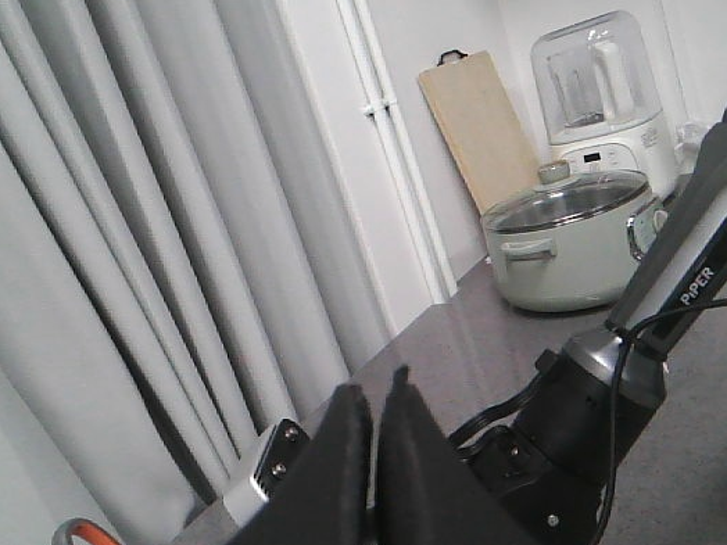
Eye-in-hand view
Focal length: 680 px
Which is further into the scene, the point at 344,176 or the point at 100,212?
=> point at 344,176
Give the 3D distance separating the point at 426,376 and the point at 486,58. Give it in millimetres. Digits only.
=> 722
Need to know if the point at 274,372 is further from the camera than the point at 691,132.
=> No.
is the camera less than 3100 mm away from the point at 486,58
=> Yes.
